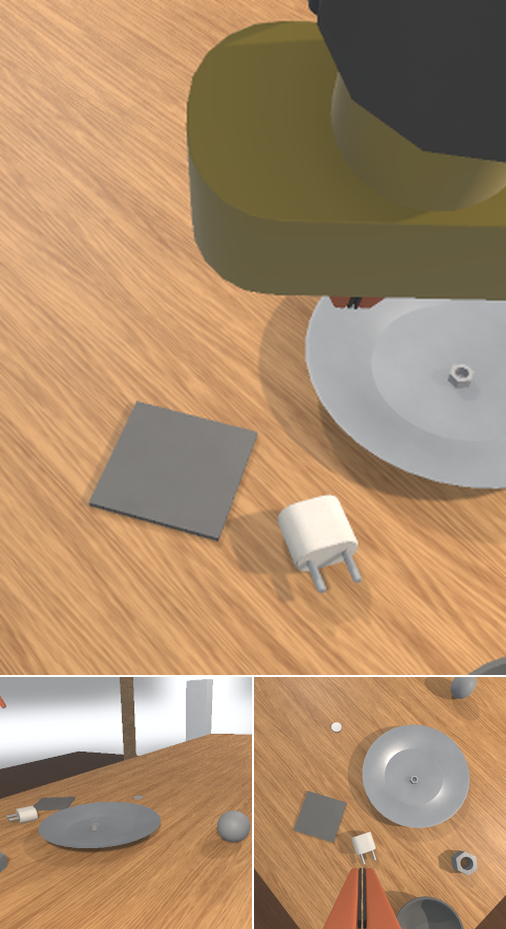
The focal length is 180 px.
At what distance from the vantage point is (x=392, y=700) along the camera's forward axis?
0.351 meters

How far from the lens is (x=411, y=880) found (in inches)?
11.76

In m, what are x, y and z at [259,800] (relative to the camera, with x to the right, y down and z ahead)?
(-0.214, -0.005, 0.295)

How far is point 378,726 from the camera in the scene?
1.112 ft

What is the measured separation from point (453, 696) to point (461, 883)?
0.341 meters

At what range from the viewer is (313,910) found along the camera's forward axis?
0.276 metres

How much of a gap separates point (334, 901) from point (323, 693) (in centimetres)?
38.5

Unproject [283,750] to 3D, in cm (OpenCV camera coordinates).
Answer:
(-18.1, -9.8, 31.4)

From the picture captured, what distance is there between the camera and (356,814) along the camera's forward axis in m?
0.308

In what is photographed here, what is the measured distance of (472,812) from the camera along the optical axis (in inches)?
12.92

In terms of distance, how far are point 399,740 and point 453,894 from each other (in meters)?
0.280

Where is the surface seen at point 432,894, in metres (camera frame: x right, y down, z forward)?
(0.085, 0.150, 0.298)

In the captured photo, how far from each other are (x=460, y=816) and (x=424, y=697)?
24.2 centimetres

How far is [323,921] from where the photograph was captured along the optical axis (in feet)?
0.902

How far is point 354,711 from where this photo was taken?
13.38 inches

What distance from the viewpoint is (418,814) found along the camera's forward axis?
0.307 metres
